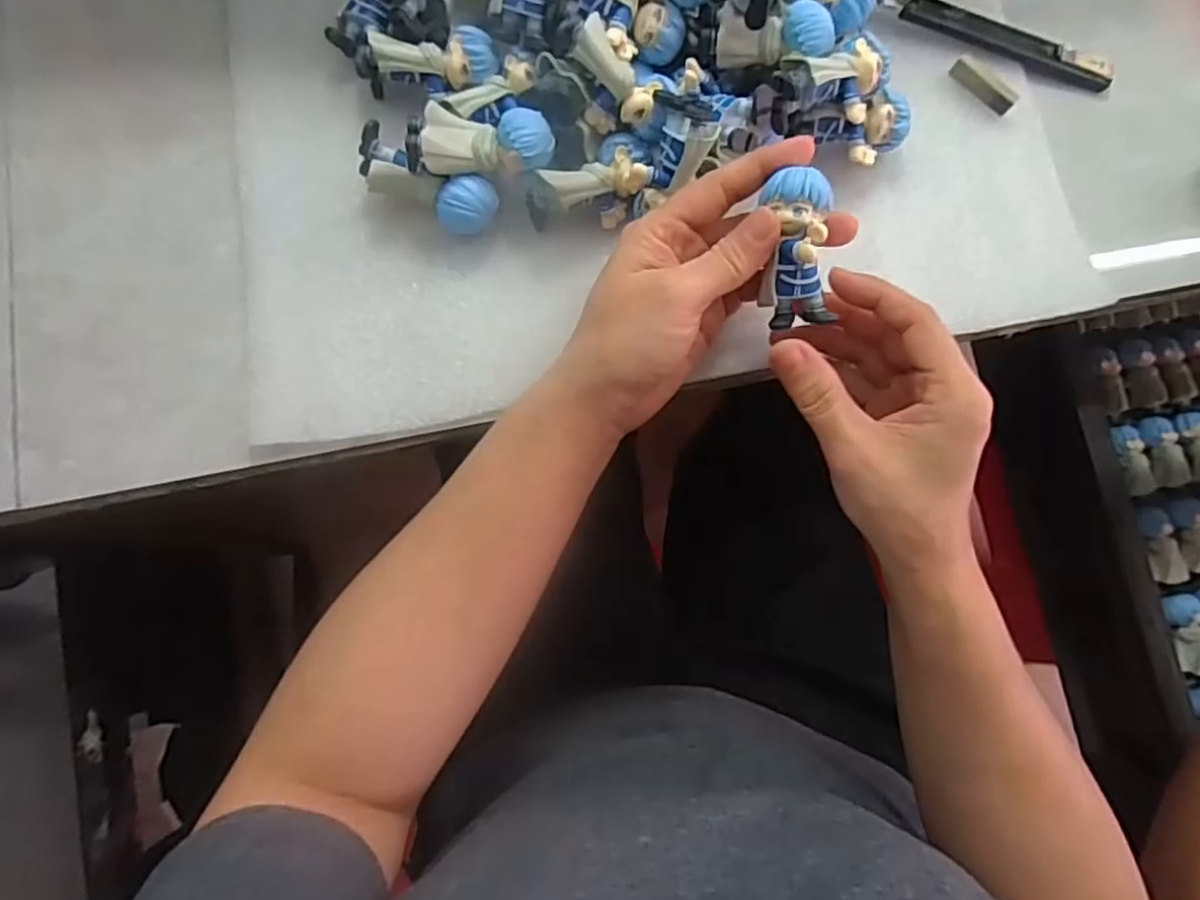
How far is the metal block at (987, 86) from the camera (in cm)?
36.3
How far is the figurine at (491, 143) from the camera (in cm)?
30.7
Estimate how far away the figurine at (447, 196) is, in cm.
32.0
